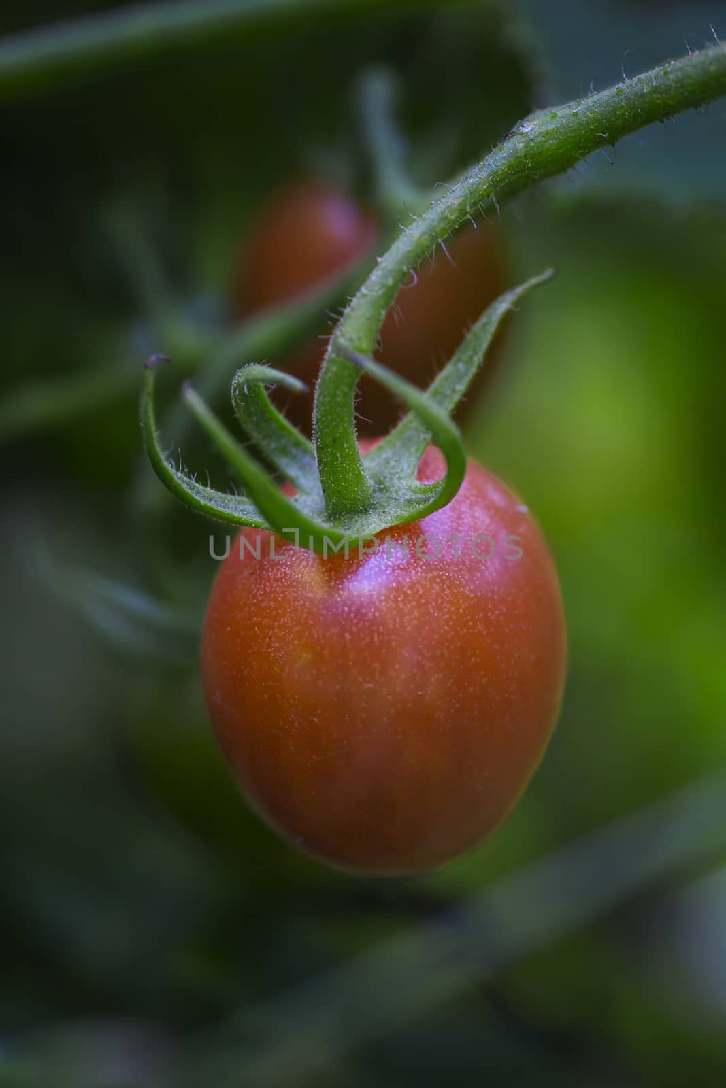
width of the red cherry tomato at [391, 680] = 3.0 centimeters
the green calyx at [301, 455] size along longest axis = 3.4 centimeters
